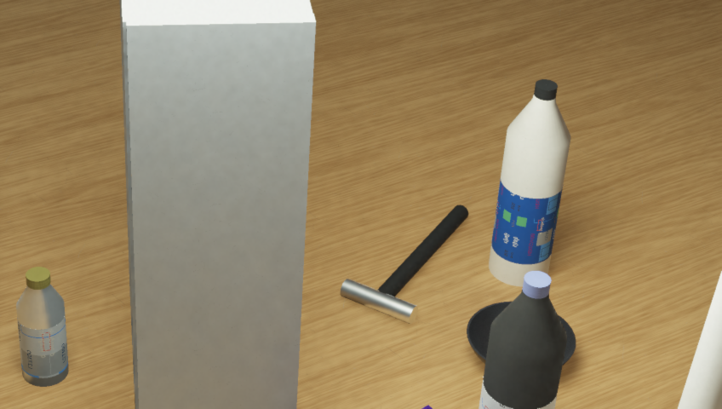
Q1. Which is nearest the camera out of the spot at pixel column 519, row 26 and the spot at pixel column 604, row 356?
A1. spot at pixel column 604, row 356

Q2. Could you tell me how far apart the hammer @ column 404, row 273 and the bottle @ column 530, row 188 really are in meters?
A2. 0.22

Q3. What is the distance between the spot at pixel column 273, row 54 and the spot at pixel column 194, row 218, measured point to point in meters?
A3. 0.21

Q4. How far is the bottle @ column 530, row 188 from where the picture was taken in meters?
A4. 2.05

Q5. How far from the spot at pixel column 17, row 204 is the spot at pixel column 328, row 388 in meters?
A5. 0.61

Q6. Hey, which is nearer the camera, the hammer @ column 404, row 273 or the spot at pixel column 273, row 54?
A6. spot at pixel column 273, row 54

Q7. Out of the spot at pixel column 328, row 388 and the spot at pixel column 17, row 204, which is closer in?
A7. spot at pixel column 328, row 388

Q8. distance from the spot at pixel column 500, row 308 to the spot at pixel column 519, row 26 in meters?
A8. 0.90

